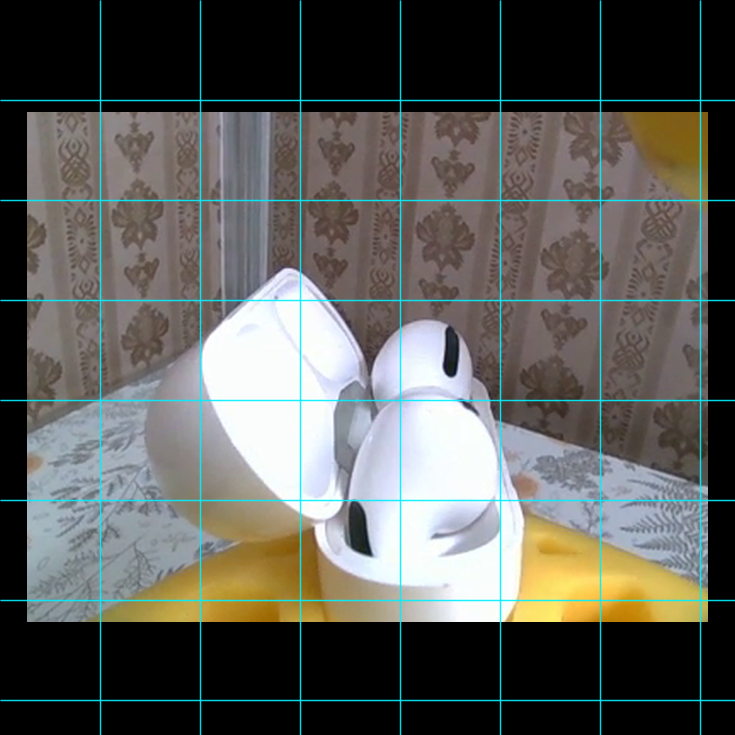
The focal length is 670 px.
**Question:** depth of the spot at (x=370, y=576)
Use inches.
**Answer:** 2.4

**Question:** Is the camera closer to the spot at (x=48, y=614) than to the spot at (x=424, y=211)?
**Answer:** Yes

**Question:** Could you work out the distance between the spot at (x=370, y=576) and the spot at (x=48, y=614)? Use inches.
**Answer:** 17.4

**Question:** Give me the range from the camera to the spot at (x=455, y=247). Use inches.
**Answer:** 27.5

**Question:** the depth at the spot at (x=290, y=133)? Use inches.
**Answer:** 29.4

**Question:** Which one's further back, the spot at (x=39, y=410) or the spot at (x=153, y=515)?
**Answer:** spot at (x=39, y=410)

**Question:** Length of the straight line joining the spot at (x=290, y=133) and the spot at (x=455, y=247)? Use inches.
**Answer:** 9.3

